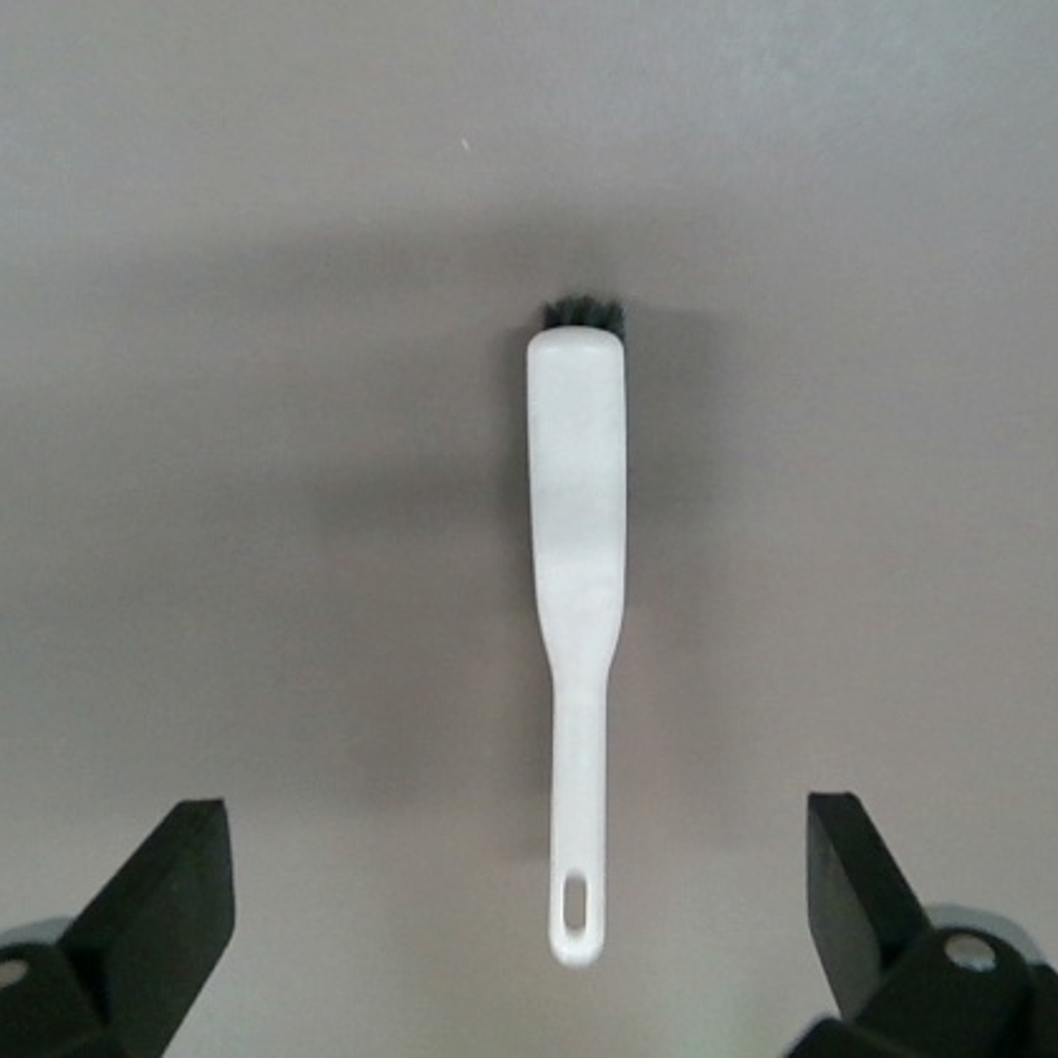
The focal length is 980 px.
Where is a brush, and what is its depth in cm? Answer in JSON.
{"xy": [579, 604], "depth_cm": 41.7}
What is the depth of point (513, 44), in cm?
38.3
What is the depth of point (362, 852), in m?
0.521
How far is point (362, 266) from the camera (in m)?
0.417
